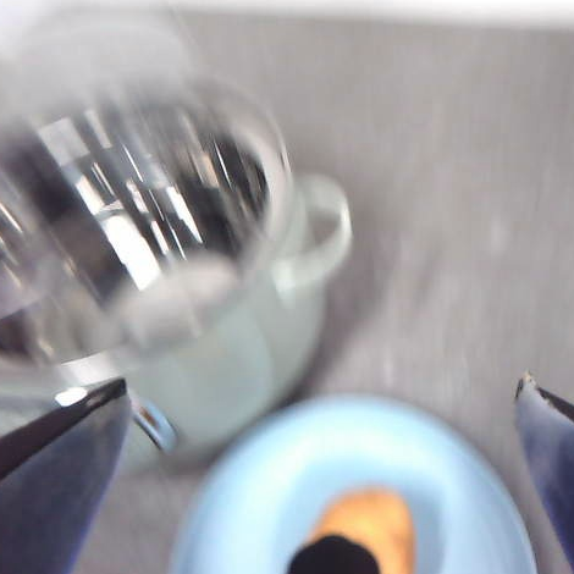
<question>Estimate the sideways and vertical offset of the plate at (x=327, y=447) from the gripper's line of sight. I need it in centimetres. Return JSON. Count right and up as positive.</question>
<answer>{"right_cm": 0.2, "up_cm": -15.7}</answer>
<question>How far forward, along the gripper's axis, is the plate from the tips of the jaws in centimetres? Return JSON.</question>
<answer>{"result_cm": 18.5}</answer>
